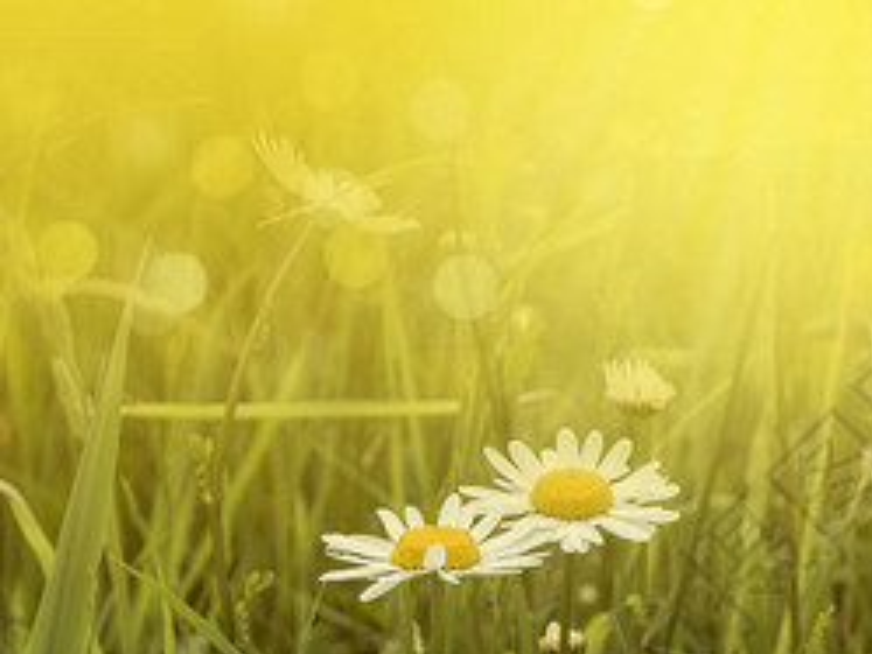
Could you estimate how much farther the surface at [747, 515] is from the camera than the surface at [544, 498]? Round it. Spell it out.
Twenty centimetres.

Could you estimate how much farther the surface at [744, 540] is from the camera than the small white flower seen at [428, 550]? Round it. Spell it out.
Twenty-five centimetres.

Measure how far the surface at [744, 540] and the small white flower seen at [428, 550] are from each other. Round it. Spell it out.
Twenty-five centimetres.

